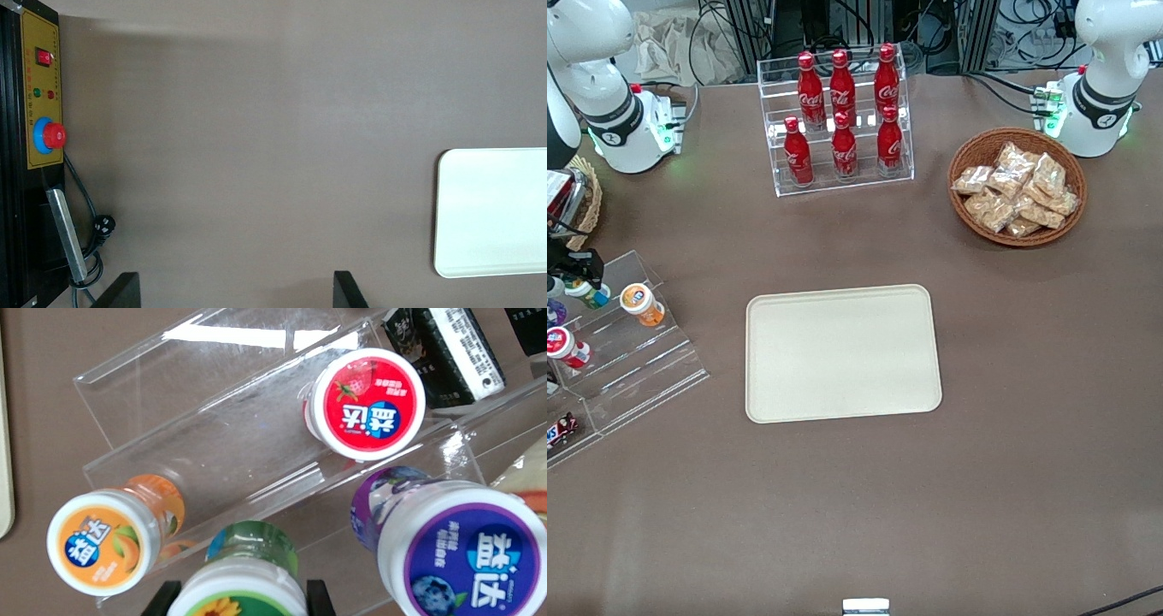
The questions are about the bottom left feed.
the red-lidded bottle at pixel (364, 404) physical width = 5.5 cm.
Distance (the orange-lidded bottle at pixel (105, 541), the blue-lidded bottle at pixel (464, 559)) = 16.1 cm.
